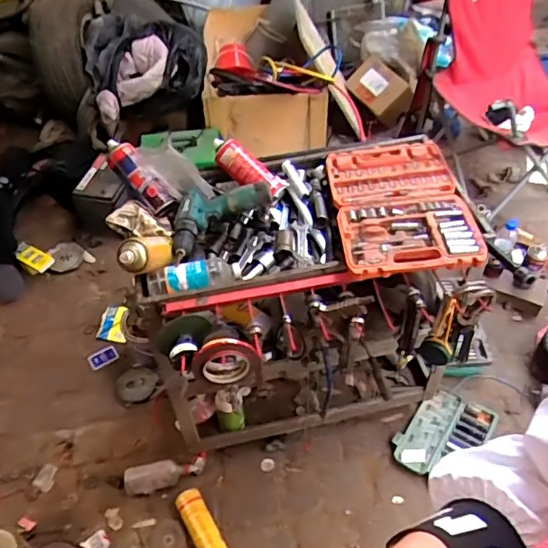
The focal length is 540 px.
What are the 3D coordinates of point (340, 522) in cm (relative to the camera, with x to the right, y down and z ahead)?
(17.7, 66.0, 143.4)

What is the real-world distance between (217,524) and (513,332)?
110.2 centimetres

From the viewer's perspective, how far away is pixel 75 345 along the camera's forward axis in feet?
5.837

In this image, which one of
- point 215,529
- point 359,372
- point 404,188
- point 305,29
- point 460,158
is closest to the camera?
point 404,188

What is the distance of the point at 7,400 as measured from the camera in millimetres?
1700

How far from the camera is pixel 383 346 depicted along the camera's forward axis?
1.259m

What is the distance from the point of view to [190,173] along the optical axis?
1125 mm

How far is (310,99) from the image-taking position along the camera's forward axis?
6.413 feet

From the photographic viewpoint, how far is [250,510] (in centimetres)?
146.3

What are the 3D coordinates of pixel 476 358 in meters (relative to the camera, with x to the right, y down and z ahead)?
(0.611, 0.255, 1.632)

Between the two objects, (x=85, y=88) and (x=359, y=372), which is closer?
(x=359, y=372)

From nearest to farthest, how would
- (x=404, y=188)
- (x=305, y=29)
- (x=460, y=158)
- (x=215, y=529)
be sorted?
(x=404, y=188), (x=215, y=529), (x=305, y=29), (x=460, y=158)

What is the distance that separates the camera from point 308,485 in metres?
1.489

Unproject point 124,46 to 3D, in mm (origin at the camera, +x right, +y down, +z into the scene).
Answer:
(-545, -828, 1963)

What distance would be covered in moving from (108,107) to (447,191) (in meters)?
1.409

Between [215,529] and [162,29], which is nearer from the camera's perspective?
[215,529]

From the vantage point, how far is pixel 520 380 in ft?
5.407

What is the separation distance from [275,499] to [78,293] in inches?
38.24

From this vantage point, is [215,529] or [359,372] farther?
[359,372]

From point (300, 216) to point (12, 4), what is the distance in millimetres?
1620

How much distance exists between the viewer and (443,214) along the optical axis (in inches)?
40.72

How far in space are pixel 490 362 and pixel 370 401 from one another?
1.393ft

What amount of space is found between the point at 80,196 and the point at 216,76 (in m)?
0.658
